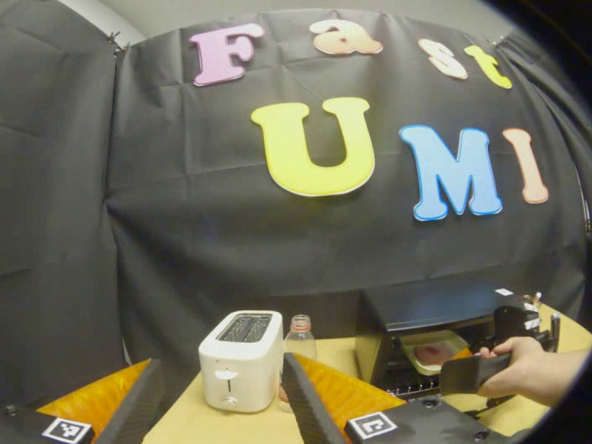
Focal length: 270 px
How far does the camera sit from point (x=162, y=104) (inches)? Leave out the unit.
30.5
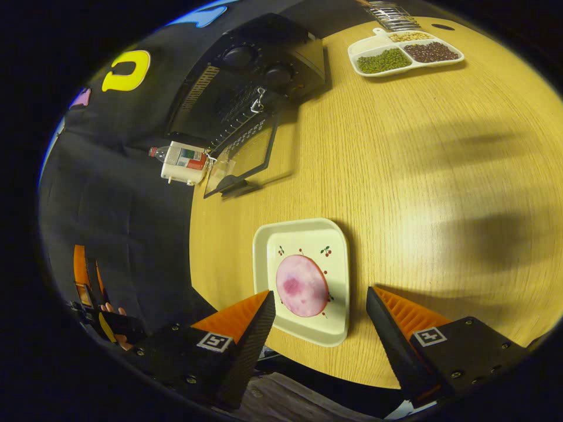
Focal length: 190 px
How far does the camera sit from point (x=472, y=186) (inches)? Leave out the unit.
3.3
